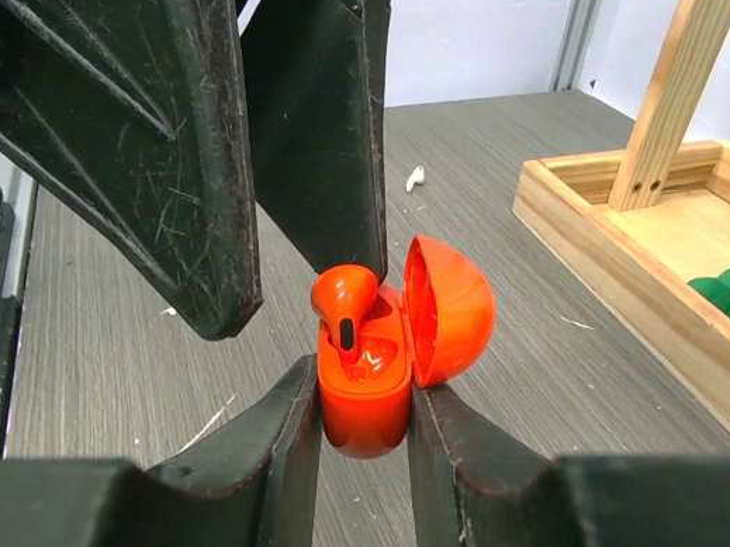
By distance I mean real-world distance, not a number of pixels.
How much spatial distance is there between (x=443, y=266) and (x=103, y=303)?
34.2 cm

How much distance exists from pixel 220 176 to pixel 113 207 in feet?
0.086

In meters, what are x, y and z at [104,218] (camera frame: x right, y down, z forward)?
(-0.049, -0.010, 0.105)

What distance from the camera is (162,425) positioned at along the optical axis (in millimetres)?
313

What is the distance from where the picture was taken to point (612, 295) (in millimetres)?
405

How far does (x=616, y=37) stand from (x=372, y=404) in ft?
2.710

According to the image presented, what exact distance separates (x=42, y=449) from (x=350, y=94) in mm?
277

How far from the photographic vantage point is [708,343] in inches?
12.99

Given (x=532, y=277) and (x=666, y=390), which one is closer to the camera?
(x=666, y=390)

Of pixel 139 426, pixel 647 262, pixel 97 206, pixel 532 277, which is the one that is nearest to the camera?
pixel 97 206

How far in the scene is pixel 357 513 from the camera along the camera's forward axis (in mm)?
274

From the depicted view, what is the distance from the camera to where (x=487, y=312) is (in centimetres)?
11.6

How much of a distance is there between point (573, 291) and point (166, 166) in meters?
0.384

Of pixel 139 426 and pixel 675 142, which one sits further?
pixel 675 142

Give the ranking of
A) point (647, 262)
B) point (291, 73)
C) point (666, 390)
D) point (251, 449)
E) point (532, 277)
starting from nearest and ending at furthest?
1. point (251, 449)
2. point (291, 73)
3. point (666, 390)
4. point (647, 262)
5. point (532, 277)

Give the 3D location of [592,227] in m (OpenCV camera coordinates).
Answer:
(0.171, -0.035, 0.414)

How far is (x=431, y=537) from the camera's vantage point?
0.082m

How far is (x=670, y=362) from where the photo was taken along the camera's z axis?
362mm

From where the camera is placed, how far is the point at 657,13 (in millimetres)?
706

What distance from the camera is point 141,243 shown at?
0.104 m

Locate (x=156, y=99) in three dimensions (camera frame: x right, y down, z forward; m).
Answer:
(-0.036, -0.030, 0.097)
